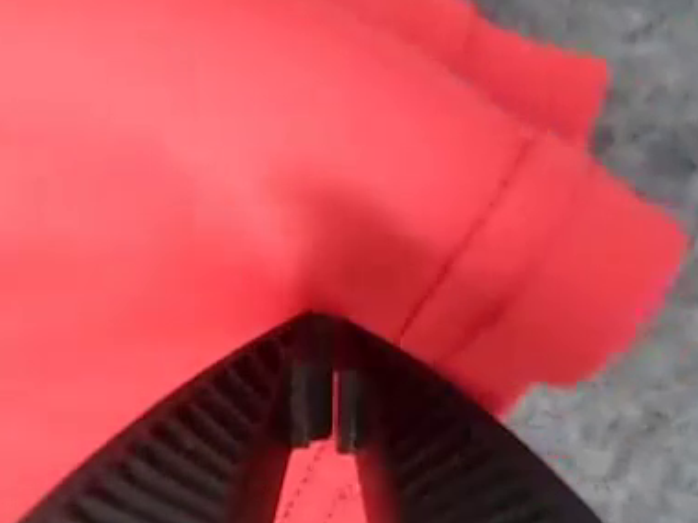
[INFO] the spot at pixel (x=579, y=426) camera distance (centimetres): 15.2
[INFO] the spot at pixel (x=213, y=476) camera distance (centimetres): 9.8
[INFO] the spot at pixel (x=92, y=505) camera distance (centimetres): 9.1
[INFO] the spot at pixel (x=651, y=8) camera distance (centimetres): 11.4
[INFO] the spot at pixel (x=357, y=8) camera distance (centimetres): 11.1
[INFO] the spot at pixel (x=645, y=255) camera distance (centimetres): 11.7
